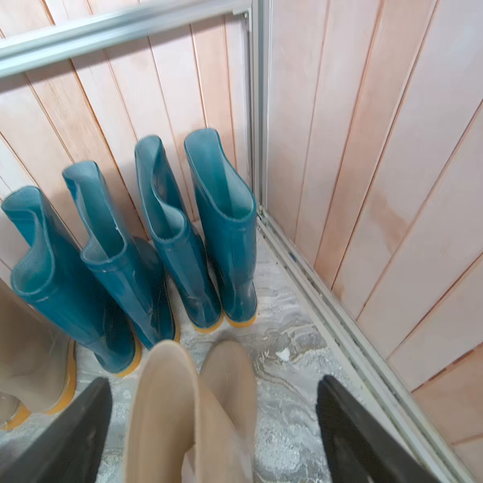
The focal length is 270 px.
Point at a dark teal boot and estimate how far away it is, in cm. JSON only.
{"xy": [230, 238], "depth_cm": 27.1}
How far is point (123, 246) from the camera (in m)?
0.28
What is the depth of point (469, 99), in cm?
22.2
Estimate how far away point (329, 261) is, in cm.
50.2
